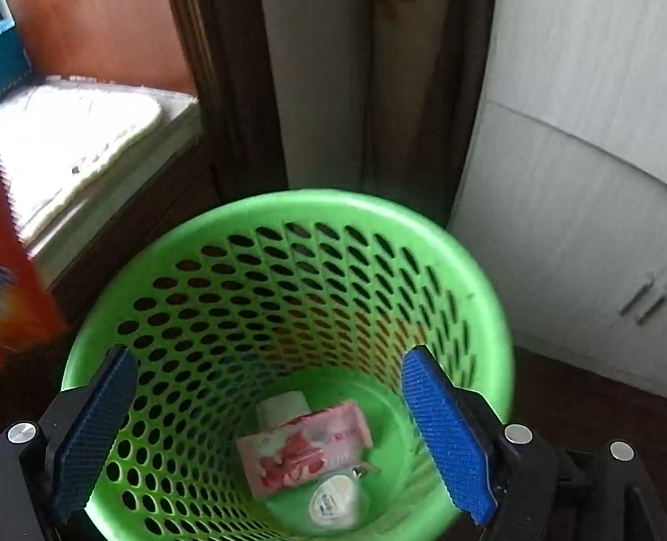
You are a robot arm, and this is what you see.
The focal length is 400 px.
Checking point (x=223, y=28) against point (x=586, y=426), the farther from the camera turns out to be point (x=586, y=426).
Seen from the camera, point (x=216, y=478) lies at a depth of 0.34m.
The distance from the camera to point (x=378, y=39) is 0.50m.
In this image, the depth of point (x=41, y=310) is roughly 0.13m.
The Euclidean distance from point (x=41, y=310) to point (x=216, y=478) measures 0.28m.
